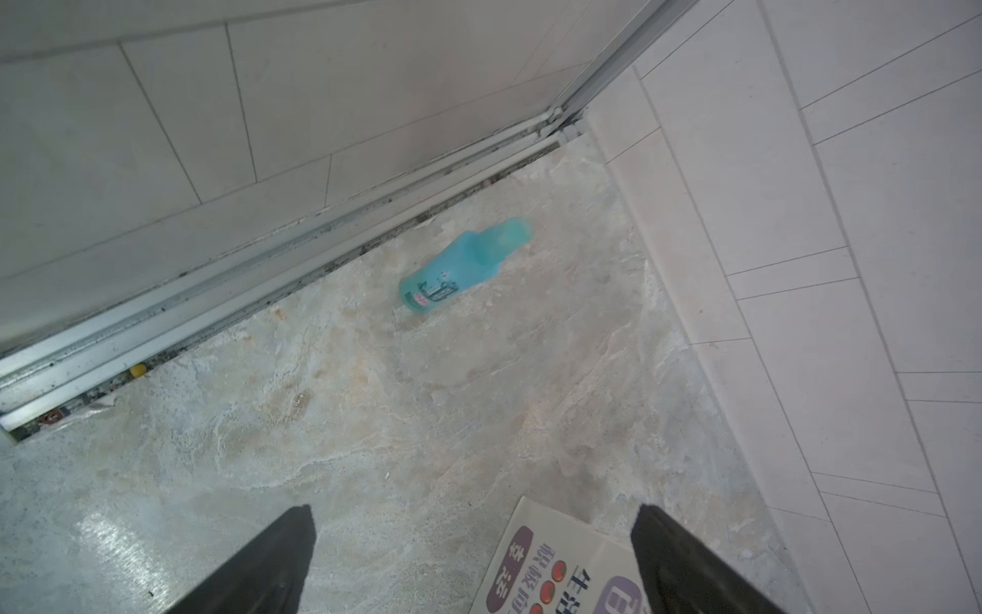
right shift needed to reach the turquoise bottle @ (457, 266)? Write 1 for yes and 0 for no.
0
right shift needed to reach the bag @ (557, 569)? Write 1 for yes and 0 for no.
1
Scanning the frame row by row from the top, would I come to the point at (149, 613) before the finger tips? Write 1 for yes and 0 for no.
0
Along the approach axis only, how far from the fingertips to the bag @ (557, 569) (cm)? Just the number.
10.7
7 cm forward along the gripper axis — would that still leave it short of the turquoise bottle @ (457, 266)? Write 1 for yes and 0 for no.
1
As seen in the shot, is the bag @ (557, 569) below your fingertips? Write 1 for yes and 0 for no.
1
